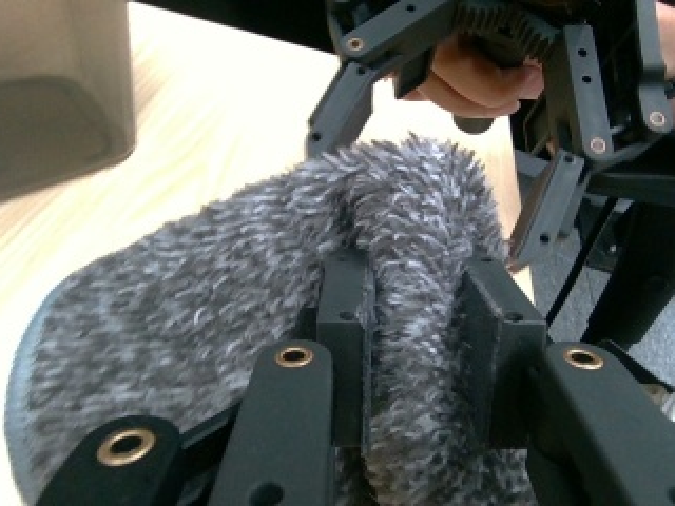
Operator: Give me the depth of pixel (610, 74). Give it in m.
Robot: I'd say 0.149 m.
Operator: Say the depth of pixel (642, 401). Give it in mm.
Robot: Its depth is about 57 mm.
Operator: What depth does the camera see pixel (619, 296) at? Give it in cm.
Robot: 45.8 cm, roughly.
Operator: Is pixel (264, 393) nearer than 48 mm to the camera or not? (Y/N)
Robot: N
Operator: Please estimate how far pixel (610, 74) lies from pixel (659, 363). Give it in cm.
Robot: 120.0 cm
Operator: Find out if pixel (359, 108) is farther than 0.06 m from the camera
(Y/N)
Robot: Y
